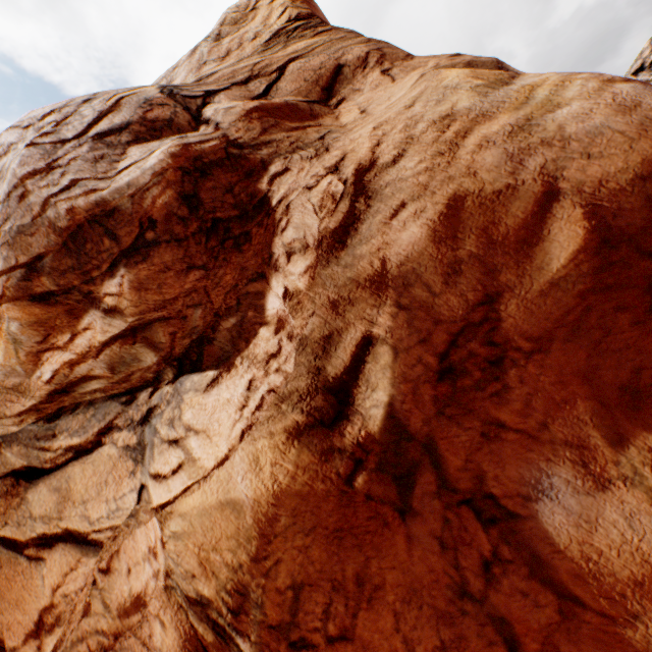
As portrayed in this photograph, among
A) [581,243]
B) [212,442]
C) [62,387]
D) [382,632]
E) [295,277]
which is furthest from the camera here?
[62,387]

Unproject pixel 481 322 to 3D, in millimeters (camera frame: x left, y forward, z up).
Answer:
(-2450, 5141, 56)

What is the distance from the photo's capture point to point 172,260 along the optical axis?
24.3ft

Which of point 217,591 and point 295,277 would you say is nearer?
point 217,591

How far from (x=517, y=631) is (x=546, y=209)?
598 centimetres

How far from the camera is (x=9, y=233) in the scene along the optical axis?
8.62 metres

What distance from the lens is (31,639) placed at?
6.02 meters

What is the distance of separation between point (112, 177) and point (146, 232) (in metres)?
2.07

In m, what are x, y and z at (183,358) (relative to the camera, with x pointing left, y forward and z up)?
(3.16, 7.26, -0.71)

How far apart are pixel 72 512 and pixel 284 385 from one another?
189 inches

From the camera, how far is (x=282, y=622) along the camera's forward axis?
14.3 feet

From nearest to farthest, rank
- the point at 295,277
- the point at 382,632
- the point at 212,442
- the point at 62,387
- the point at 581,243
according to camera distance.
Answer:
the point at 382,632 → the point at 581,243 → the point at 212,442 → the point at 295,277 → the point at 62,387

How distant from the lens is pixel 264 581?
446 cm

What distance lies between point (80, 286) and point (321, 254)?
21.3 ft

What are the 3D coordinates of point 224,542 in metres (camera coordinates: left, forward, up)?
(1.46, 4.69, -3.11)

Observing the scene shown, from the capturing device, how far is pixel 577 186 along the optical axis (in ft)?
15.6

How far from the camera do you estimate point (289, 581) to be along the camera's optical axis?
4.46 meters

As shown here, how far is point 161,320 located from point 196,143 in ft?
14.2

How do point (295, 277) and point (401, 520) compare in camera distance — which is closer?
point (401, 520)

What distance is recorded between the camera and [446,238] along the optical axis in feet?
17.2

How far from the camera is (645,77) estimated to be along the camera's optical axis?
5112 centimetres

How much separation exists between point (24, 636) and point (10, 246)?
8.66 m
